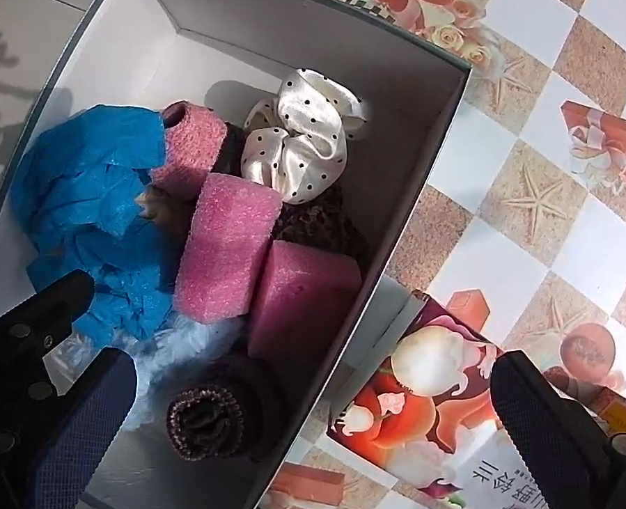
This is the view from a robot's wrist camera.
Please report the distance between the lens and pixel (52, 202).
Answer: 18.4 cm
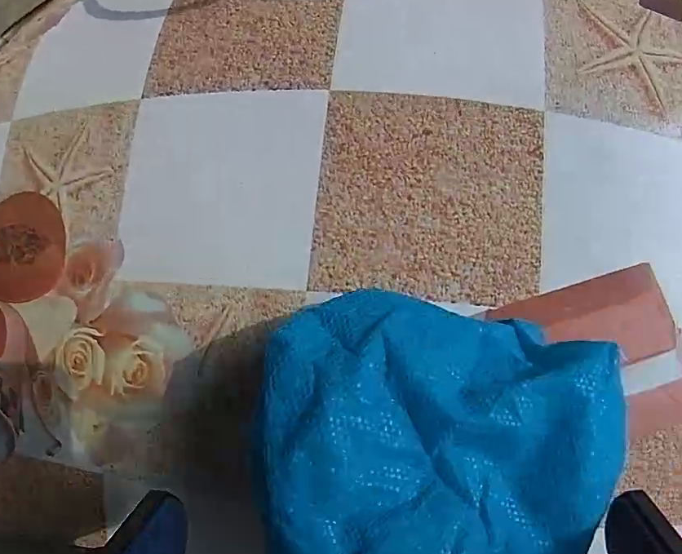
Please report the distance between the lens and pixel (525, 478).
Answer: 9.5 cm
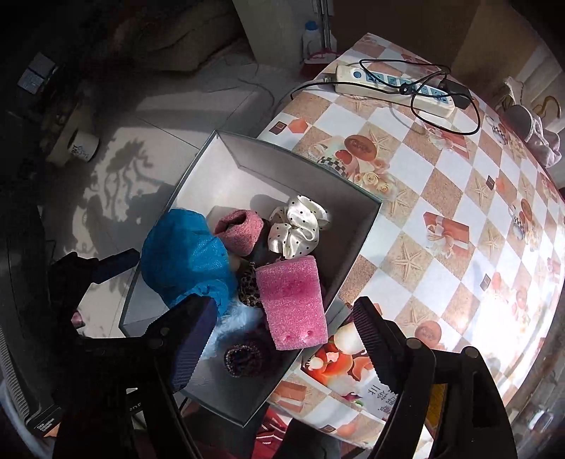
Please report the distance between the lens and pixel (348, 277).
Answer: 28.1 cm
